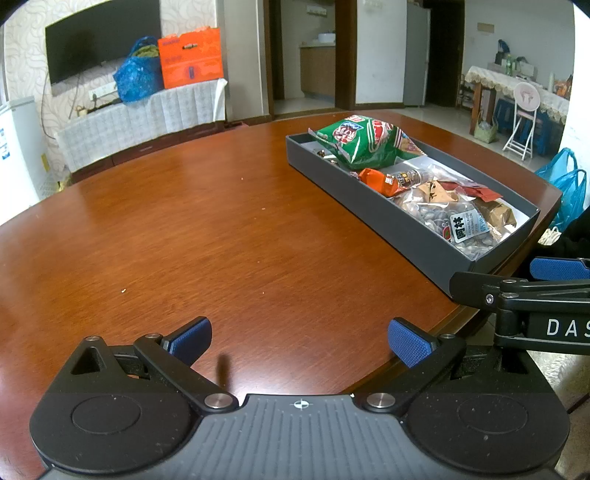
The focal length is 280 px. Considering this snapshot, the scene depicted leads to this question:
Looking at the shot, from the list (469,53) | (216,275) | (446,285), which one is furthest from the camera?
(469,53)

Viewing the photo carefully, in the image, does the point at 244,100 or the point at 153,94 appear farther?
the point at 244,100

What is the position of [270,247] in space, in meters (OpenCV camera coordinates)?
(-0.029, -0.004, 0.262)

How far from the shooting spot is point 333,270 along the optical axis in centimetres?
23.8

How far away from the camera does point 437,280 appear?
0.705 feet

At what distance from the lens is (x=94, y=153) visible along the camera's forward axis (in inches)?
55.67

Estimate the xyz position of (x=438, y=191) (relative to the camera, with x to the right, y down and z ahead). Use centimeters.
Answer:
(14.1, -6.2, 25.2)

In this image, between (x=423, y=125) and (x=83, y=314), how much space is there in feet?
2.515

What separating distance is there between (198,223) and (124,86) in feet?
5.965

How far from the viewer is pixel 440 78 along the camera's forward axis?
11.404 ft

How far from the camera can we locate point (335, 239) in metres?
0.269

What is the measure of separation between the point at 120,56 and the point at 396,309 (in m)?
2.427

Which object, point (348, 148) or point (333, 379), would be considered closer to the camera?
point (333, 379)

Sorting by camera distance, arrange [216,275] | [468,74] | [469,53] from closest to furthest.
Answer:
[216,275] → [468,74] → [469,53]

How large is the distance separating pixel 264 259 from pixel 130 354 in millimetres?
170

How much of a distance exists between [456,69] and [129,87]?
14.841ft

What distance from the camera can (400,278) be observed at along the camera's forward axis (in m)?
0.226

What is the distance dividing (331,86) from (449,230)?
11.522 ft

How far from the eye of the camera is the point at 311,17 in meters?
2.879

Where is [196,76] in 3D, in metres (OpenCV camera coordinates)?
(-0.719, -1.208, 1.514)

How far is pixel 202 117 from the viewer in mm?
1712

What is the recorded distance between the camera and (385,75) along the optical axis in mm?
2692

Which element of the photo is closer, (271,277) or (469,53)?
(271,277)
